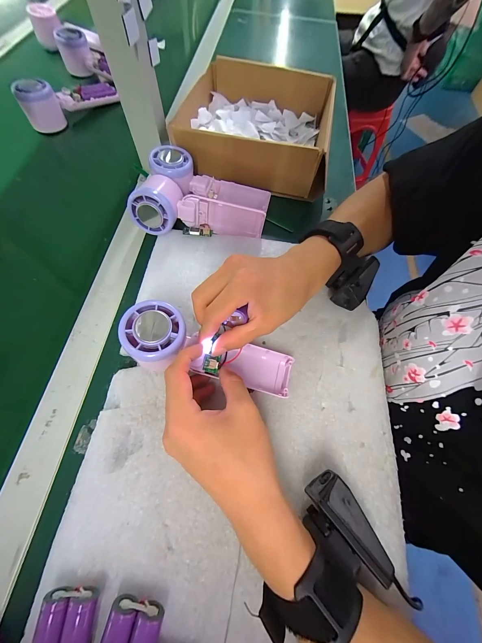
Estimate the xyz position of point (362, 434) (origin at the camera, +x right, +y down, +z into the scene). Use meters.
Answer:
(0.117, 0.109, 0.236)

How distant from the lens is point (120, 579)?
0.186m

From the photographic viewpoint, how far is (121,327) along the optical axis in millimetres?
213

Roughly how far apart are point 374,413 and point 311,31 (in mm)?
955

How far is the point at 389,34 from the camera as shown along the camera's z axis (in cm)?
86.6

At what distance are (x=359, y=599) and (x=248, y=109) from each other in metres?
0.596

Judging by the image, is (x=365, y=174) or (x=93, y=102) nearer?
(x=93, y=102)

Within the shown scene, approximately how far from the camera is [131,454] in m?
0.222

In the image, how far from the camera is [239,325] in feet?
0.726

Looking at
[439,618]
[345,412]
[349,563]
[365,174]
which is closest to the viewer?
[349,563]

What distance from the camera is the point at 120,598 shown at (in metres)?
0.174

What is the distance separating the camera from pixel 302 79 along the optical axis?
40.6cm

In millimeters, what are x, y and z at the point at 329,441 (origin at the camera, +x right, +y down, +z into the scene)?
(84, 114, 233)

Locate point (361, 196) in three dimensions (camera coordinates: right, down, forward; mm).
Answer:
(152, -157, 309)

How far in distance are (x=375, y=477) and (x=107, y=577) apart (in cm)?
23.2

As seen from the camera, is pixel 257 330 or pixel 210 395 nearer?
pixel 257 330

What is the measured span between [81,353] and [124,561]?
0.618 ft

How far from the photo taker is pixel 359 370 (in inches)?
10.28

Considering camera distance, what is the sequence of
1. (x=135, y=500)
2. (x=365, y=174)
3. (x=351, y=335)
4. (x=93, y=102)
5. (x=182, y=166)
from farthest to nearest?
1. (x=365, y=174)
2. (x=93, y=102)
3. (x=182, y=166)
4. (x=351, y=335)
5. (x=135, y=500)

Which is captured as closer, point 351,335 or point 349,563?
point 349,563

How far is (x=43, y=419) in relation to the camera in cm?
23.8

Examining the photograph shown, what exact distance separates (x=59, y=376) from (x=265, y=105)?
51.7 cm

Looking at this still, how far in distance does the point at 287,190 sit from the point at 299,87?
0.217 metres
